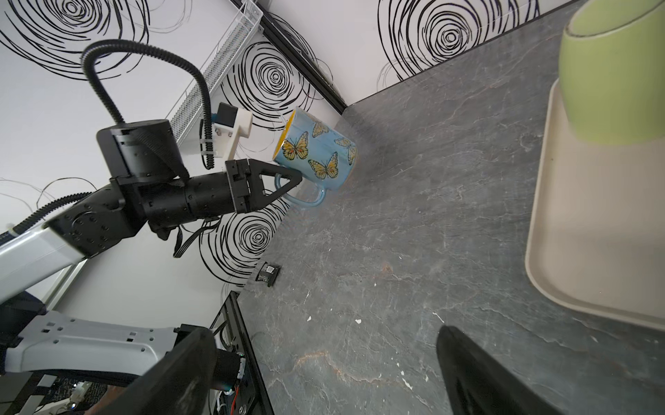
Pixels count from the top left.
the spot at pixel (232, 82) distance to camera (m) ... 0.720
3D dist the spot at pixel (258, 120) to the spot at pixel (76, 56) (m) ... 0.435
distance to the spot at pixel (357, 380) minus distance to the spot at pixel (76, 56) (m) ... -0.259
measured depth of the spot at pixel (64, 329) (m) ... 0.347
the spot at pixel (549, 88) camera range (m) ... 0.294
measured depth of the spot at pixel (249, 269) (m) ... 0.796
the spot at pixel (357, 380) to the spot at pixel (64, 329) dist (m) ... 0.437
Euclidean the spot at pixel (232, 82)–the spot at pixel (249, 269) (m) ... 0.568
